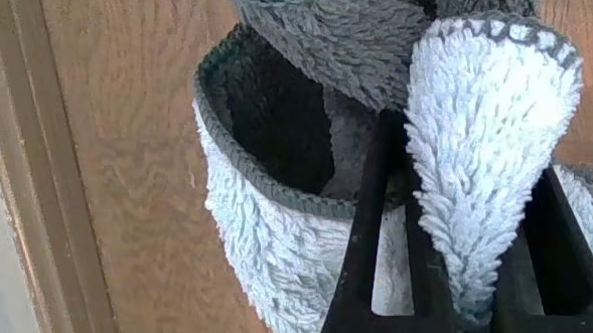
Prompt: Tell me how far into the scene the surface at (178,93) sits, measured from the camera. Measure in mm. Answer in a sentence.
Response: The surface at (178,93) sits 499 mm from the camera.

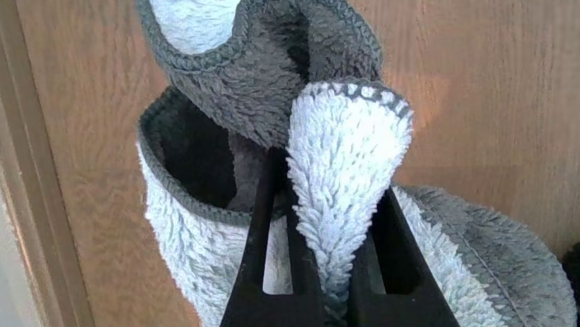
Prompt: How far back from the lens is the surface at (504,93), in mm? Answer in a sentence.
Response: Seen from the camera, the surface at (504,93) lies at a depth of 472 mm.

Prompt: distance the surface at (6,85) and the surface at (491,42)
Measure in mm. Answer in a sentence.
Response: The 3D distance between the surface at (6,85) and the surface at (491,42) comes to 447 mm.

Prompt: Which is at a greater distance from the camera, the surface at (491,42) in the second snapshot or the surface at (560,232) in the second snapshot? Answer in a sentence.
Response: Of the surface at (491,42) in the second snapshot and the surface at (560,232) in the second snapshot, the more distant from the viewpoint is the surface at (560,232) in the second snapshot.

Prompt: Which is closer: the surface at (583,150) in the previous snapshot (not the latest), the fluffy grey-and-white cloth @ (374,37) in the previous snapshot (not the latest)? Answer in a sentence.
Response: Of the surface at (583,150) in the previous snapshot (not the latest) and the fluffy grey-and-white cloth @ (374,37) in the previous snapshot (not the latest), the lower depth value goes to the fluffy grey-and-white cloth @ (374,37) in the previous snapshot (not the latest).

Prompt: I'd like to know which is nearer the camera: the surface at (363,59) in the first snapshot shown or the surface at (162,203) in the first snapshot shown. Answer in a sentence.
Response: Checking the surface at (363,59) in the first snapshot shown against the surface at (162,203) in the first snapshot shown, the one with less depth is the surface at (363,59) in the first snapshot shown.

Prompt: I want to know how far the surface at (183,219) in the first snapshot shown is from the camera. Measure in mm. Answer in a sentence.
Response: The surface at (183,219) in the first snapshot shown sits 547 mm from the camera.

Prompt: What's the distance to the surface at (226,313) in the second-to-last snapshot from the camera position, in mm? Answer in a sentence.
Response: Measured from the camera, the surface at (226,313) in the second-to-last snapshot is 586 mm away.

